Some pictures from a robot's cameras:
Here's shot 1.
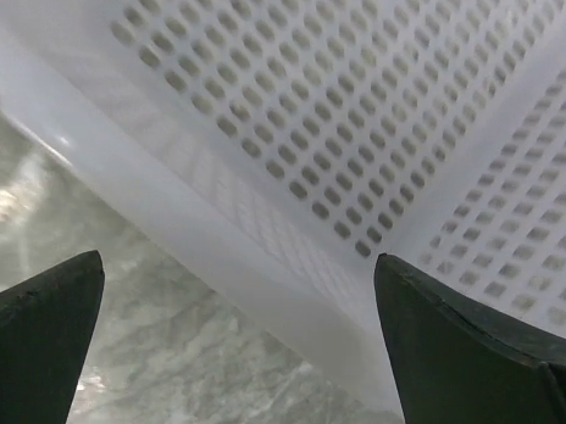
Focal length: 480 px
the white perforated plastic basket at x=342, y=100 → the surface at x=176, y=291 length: 5.0 inches
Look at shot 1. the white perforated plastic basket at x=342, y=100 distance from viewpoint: 9.6 inches
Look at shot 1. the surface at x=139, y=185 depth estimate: 5.1 inches
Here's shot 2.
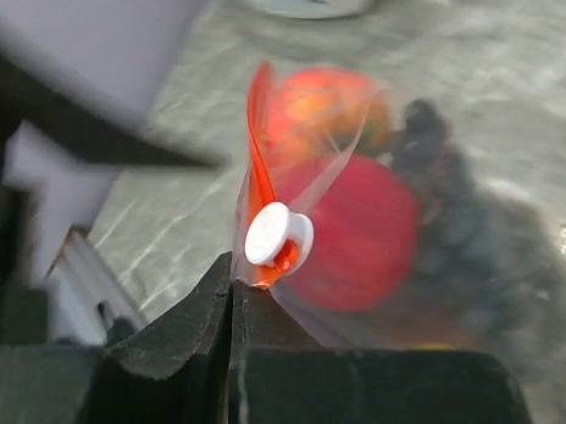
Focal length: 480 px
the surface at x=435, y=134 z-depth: 15.4 inches
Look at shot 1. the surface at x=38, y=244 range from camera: 8.4 inches
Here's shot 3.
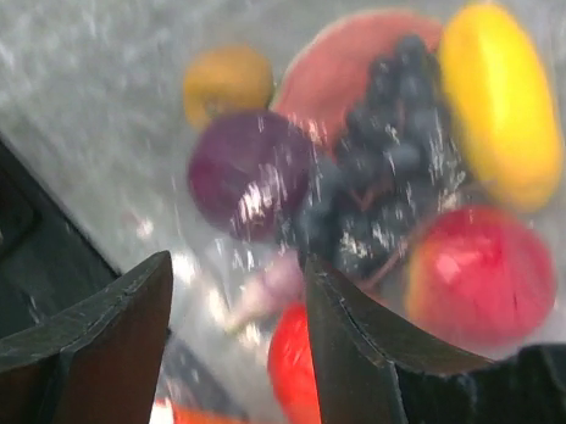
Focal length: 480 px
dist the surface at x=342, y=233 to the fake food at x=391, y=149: 1.9 inches
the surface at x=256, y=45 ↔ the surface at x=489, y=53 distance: 6.8 inches
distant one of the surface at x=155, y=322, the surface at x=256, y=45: the surface at x=256, y=45
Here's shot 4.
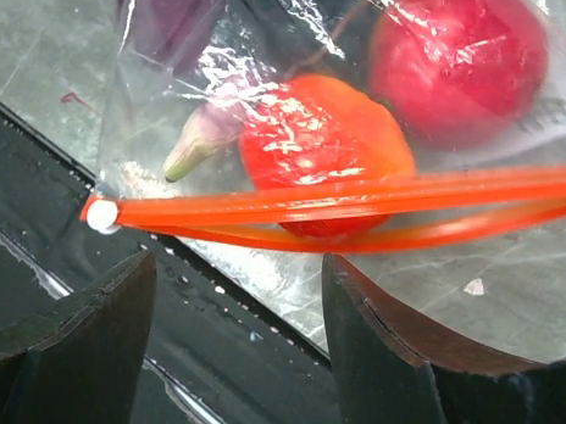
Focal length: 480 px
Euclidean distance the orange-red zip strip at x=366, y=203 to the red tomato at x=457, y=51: 2.8 inches
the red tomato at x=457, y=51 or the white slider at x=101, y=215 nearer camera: the red tomato
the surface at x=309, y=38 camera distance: 8.1 inches
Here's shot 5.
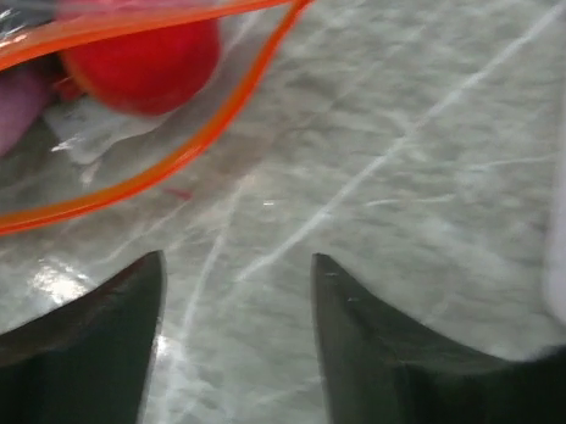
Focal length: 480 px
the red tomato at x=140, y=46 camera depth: 7.7 inches
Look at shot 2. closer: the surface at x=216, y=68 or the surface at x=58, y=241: the surface at x=216, y=68
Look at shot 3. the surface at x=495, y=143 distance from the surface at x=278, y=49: 7.0 inches
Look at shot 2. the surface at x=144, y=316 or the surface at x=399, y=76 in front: the surface at x=399, y=76
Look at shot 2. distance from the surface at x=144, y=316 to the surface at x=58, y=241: 9.3 inches
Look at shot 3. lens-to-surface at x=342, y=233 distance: 9.7 inches
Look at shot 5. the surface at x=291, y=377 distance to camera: 9.5 inches
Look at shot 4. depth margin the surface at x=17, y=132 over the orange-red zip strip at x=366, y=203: 5.6 inches
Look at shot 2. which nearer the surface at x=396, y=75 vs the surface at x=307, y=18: the surface at x=396, y=75
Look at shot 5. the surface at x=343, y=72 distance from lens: 10.4 inches
